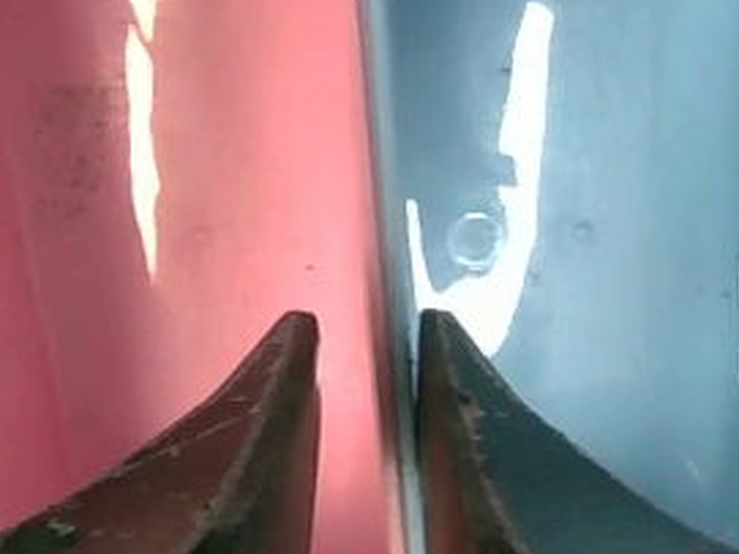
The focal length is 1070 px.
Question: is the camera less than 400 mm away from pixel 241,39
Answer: yes

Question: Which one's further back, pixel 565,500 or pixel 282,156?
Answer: pixel 282,156

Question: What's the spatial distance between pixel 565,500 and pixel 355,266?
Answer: about 117 mm

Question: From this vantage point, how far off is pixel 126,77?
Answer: about 189 mm

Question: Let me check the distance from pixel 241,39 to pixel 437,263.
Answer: about 55 mm

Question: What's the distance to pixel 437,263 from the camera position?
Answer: about 203 mm

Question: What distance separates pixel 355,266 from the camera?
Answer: about 198 mm

